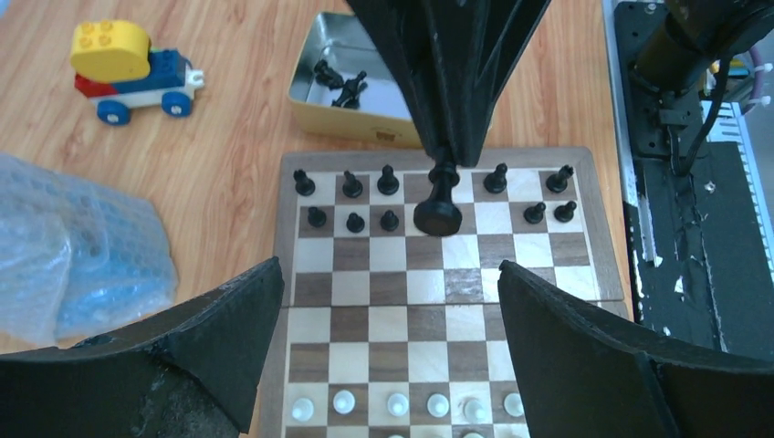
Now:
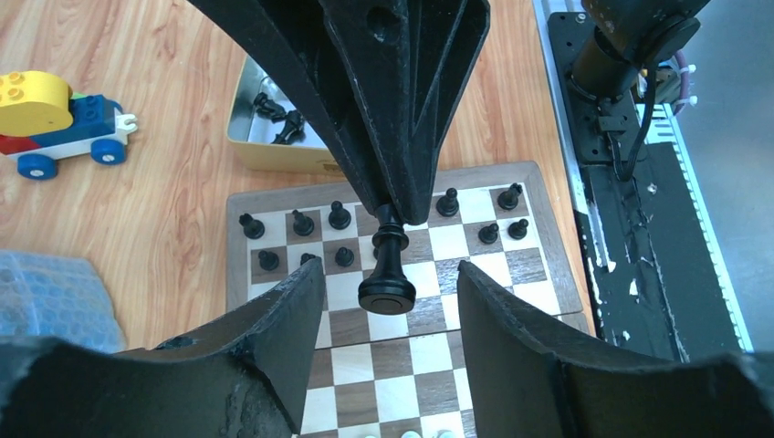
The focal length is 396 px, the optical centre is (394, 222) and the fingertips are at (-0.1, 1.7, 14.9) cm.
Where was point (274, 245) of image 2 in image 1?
[322, 204]
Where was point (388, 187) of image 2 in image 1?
[448, 130]
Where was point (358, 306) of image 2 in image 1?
[399, 268]
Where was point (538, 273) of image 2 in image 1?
[580, 257]
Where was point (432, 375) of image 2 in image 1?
[464, 344]
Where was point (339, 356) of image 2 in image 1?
[375, 314]
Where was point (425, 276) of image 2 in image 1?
[466, 249]
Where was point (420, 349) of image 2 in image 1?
[455, 317]
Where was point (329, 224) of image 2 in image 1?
[377, 188]
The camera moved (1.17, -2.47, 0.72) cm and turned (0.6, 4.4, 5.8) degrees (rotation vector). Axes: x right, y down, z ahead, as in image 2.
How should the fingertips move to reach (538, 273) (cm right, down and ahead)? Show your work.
Same point in image 1: (580, 257)
Lens distortion: small
With the camera's turn undone = (580, 257) rotated by (-0.6, -4.4, -5.8) degrees = (547, 243)
Disparity in y = 243 - 273 = -30 px
Pixels from centre = 243 - 222 = 21 px
Depth = (focal length × move down - pixels from centre × move ahead) / disparity = (396 × (-2.47) - 21 × 0.72) / (-30) = (-978.12 - 15.12) / (-30) = -993.24 / (-30) = 33.1 cm
Right of the camera = (x - centre x) × depth / focal length = (538 - 394) × 33.1 / 396 = 12.0 cm
Down from the camera = (y - centre y) × depth / focal length = (273 - 222) × 33.1 / 396 = 4.3 cm
From the fingertips = (right, down, depth) - fingertips = (12.0, 4.3, 33.1) - (-0.1, 1.7, 14.9) = (12.1, 2.6, 18.2) cm
If I closed now, would that point be between the fingertips? no
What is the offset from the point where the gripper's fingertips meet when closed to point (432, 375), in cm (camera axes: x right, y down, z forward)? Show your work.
Same point in image 1: (464, 344)
Lens distortion: small
With the camera's turn undone = (464, 344) rotated by (-0.6, -4.4, -5.8) degrees = (445, 341)
Disparity in y = 341 - 375 = -34 px
Pixels from centre = 341 - 222 = 119 px
Depth = (focal length × move down - pixels from centre × move ahead) / disparity = (396 × (-2.47) - 119 × 0.72) / (-34) = (-978.12 - 85.68) / (-34) = -1063.8 / (-34) = 31.3 cm
Right of the camera = (x - centre x) × depth / focal length = (432 - 394) × 31.3 / 396 = 3.0 cm
Down from the camera = (y - centre y) × depth / focal length = (375 - 222) × 31.3 / 396 = 12.1 cm
From the fingertips = (right, down, depth) - fingertips = (3.0, 12.1, 31.3) - (-0.1, 1.7, 14.9) = (3.1, 10.4, 16.4) cm
If I closed now, would that point be between the fingertips? no
